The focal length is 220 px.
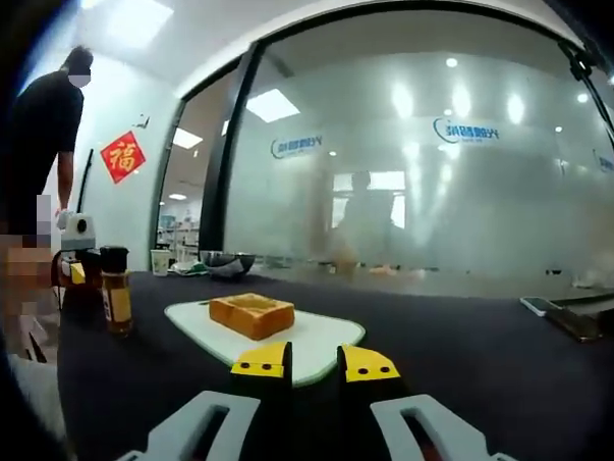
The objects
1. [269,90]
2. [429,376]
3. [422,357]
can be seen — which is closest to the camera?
[429,376]

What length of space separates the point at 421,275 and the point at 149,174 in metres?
1.99

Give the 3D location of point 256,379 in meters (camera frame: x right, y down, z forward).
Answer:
(-0.019, 0.052, 0.061)

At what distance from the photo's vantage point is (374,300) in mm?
506

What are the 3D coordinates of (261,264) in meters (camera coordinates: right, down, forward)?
(-0.192, 0.141, 0.878)

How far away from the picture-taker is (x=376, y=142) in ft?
2.23

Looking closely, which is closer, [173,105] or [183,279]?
[183,279]

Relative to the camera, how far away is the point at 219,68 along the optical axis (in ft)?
4.07

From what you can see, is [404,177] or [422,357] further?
[404,177]

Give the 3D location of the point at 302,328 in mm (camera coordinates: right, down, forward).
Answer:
(-7, 141, 287)

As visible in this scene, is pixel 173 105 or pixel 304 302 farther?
pixel 173 105

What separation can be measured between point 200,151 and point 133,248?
3.126 feet

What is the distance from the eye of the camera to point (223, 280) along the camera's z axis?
0.65 meters

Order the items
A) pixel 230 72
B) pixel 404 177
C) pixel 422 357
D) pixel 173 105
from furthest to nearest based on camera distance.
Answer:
pixel 173 105, pixel 230 72, pixel 404 177, pixel 422 357

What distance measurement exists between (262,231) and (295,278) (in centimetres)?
25.0

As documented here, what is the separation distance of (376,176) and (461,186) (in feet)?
0.94

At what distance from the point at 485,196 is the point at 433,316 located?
0.44 m

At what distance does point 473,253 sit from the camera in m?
0.50

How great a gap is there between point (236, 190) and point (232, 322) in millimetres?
828

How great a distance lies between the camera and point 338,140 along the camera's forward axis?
0.75m

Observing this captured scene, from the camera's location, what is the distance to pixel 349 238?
70.4cm

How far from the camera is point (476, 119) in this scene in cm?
50.1

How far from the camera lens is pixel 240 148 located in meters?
1.00
